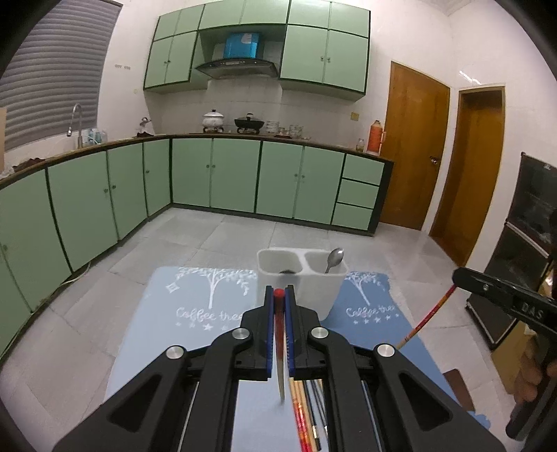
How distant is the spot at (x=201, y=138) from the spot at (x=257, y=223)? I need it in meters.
Approximately 0.97 m.
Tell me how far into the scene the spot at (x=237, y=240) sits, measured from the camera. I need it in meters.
Approximately 1.65 m.
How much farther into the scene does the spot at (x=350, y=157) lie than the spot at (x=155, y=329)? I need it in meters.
Approximately 1.37 m.
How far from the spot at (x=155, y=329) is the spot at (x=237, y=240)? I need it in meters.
Approximately 1.35 m.
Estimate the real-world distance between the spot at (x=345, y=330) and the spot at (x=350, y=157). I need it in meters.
Approximately 1.64 m.
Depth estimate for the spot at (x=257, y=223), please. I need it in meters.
Approximately 1.96 m.
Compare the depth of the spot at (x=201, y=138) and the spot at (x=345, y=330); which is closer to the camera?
The spot at (x=345, y=330).
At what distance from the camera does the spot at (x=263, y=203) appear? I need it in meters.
Approximately 1.98 m.
